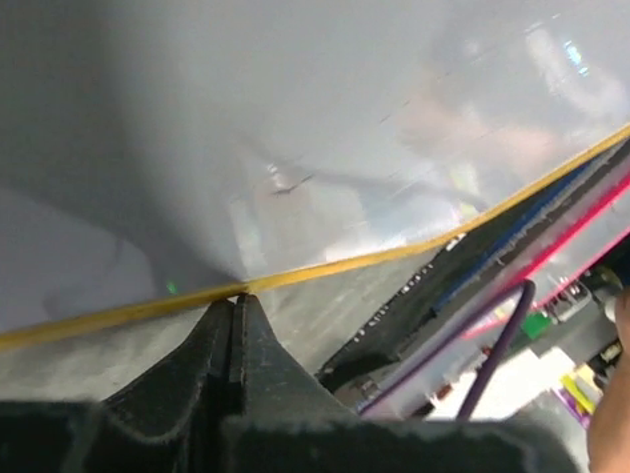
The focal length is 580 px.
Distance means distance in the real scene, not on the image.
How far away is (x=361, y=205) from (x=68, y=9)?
0.113 meters

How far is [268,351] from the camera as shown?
101mm

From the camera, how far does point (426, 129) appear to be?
16.1 centimetres

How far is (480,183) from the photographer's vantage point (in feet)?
0.729

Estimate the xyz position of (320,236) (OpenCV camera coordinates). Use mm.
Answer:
(1, 0, 169)

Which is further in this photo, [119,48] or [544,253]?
[544,253]

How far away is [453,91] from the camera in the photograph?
0.504ft

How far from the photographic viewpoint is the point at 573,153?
0.881 feet

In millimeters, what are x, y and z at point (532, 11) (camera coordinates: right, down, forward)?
(54, -56, 148)

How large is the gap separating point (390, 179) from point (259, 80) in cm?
7.5

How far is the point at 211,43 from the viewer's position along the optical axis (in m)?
0.088

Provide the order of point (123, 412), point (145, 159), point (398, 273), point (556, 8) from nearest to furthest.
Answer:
point (123, 412) → point (145, 159) → point (556, 8) → point (398, 273)

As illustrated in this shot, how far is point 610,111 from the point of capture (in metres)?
0.256

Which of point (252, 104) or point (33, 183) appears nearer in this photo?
point (33, 183)

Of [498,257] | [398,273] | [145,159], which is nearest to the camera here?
[145,159]

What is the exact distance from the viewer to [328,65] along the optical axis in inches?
4.41

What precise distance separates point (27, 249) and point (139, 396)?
0.118ft

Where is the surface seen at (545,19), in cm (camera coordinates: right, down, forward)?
(6.0, -5.7, 15.6)

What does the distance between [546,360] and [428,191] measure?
91.8cm

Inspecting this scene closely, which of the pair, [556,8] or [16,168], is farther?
[556,8]

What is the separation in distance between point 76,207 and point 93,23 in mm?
35

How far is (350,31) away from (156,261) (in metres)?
0.063

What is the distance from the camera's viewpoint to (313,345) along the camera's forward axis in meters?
0.248
